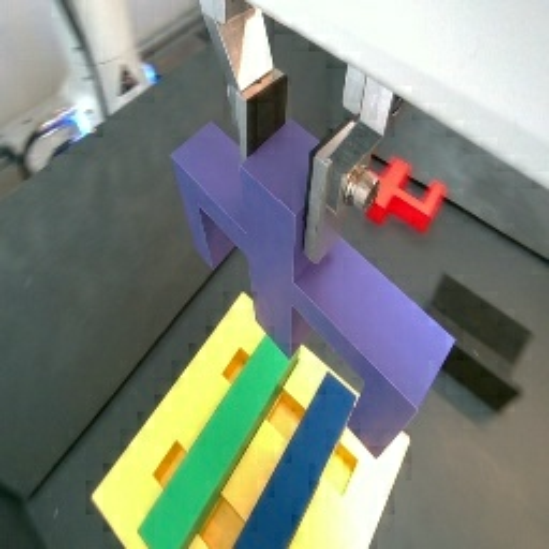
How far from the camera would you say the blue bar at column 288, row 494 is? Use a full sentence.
In this image, the depth of the blue bar at column 288, row 494 is roughly 0.301 m.
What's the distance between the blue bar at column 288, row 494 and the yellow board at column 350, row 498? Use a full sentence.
The real-world distance between the blue bar at column 288, row 494 and the yellow board at column 350, row 498 is approximately 0.067 m.
